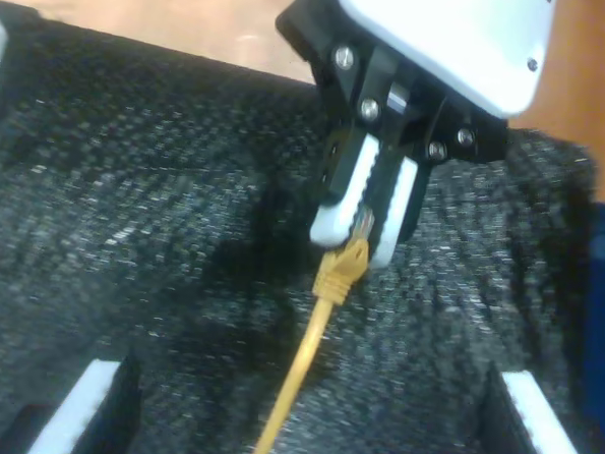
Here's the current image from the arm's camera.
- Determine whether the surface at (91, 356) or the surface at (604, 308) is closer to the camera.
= surface at (91, 356)
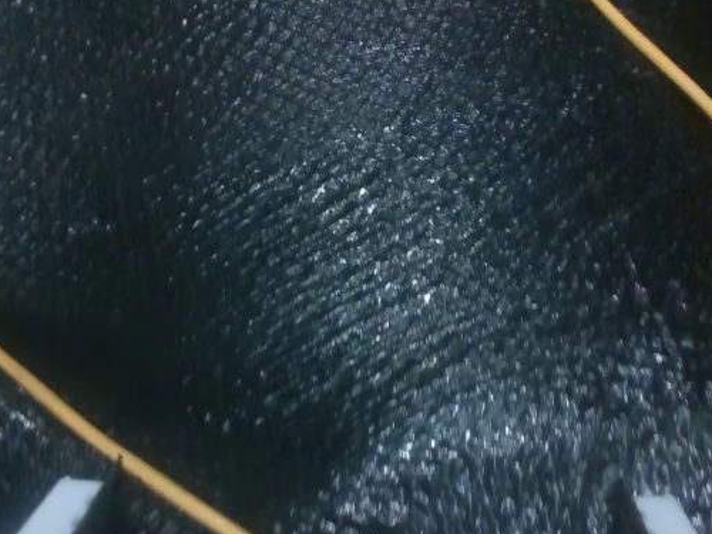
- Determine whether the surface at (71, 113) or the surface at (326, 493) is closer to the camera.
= surface at (326, 493)
